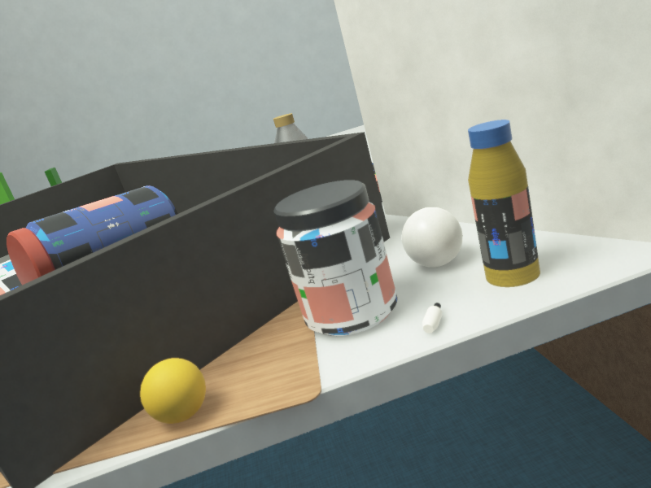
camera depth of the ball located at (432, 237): 45.0 centimetres
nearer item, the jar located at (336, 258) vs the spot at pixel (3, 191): the jar located at (336, 258)
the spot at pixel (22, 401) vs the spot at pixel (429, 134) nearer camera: the spot at pixel (22, 401)
